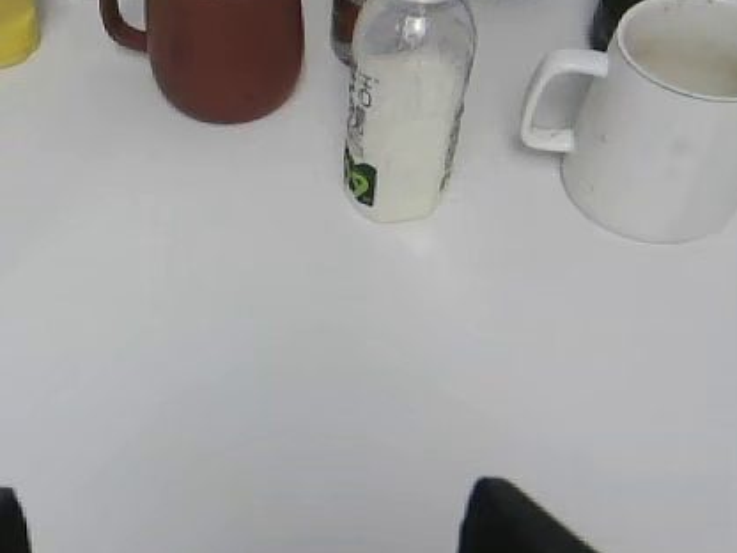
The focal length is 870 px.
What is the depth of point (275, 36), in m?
0.458
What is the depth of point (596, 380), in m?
0.392
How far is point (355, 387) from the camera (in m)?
0.395
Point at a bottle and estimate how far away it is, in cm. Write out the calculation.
Position in the image: (417, 39)
Edges: (349, 94), (464, 103)
Size in pixels = √((464 − 349)² + (103 − 94)²) = 115 px
Physical size ≈ 5.3 cm
Depth = focal length × physical size ÷ size in pixels = 870 × 5.3 ÷ 115 = 40.1 cm
